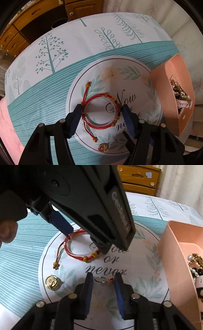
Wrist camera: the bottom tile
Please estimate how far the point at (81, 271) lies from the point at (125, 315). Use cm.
~8.8 cm.
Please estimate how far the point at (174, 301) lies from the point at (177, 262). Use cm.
~4.8 cm.
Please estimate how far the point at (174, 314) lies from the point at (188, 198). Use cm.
~57.2 cm.
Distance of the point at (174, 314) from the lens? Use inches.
~1.9 in.
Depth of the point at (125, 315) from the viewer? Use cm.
~6.0 cm.
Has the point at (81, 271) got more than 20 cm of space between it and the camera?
No.
